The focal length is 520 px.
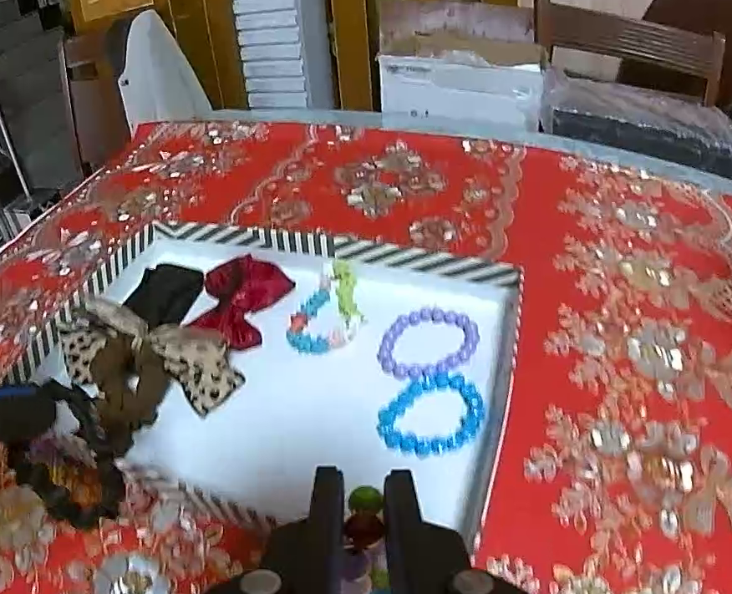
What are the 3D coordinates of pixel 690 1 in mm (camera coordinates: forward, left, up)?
(818, -707, 673)

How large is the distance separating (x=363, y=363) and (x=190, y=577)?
0.177 meters

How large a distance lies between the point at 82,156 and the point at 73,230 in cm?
102.3

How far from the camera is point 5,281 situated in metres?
0.468

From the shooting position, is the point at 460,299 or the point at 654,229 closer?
the point at 460,299

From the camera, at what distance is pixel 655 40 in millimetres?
783

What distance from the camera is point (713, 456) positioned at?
0.265m

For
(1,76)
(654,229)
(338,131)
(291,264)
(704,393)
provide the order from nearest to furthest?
(704,393)
(291,264)
(654,229)
(338,131)
(1,76)

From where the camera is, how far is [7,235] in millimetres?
2047

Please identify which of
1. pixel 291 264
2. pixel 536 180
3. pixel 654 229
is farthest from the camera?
pixel 536 180

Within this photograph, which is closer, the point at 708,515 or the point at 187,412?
the point at 708,515

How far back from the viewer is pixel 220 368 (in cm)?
32.1

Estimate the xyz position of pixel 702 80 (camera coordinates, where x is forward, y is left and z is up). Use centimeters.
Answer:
(80.4, -67.4, 45.7)

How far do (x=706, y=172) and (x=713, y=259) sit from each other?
0.281 m

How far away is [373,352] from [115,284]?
235 mm

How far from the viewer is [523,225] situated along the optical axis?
1.550 ft

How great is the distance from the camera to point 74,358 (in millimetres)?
335

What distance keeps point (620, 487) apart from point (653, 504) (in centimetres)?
2.3

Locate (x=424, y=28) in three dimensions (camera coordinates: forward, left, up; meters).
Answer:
(1.002, -0.127, 0.587)

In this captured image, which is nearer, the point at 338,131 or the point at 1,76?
the point at 338,131

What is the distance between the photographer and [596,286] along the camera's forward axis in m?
0.399

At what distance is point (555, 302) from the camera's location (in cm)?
38.5

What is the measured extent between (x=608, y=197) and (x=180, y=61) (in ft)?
3.550
